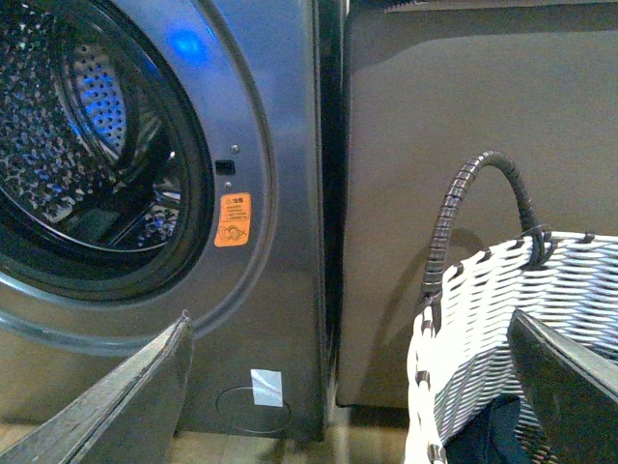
1. Looking at this frame, should the TCP go left to align with the white woven basket @ (502, 320)?
no
2. Please estimate how far the dark arched handle @ (451, 206) lies ahead of the gripper tips along its pointing axis. Measure in millimetres. No need to be exact.
~140 millimetres
3. Where do I need to move, side to side and up and down, to be pointing at the dark navy clothes @ (488, 436) in millimetres? No need to be exact.
186 millimetres right / 326 millimetres down
4. What distance along the pointing axis separates the jaws from the white woven basket @ (502, 320) in millimetres? No need to be exact.
~192 millimetres
5. How far ahead of your fingertips is the dark navy clothes @ (488, 436), counting only the way the gripper faces in millimetres? No need to be exact.
~174 millimetres
6. Q: lateral offset of the dark arched handle @ (451, 206) from the end effector's fingertips. Measure in millimetres. No need to be exact.
80 millimetres right
